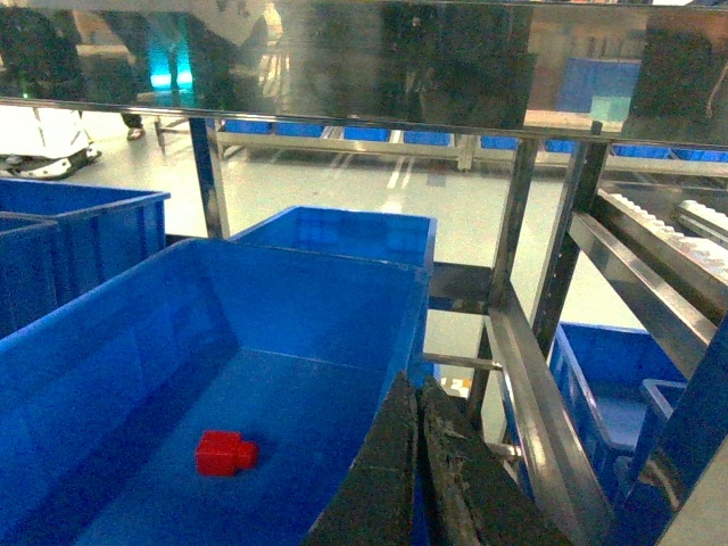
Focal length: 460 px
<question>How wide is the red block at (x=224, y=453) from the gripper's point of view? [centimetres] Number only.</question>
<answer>6.0</answer>
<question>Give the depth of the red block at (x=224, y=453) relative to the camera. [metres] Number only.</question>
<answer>0.452</answer>
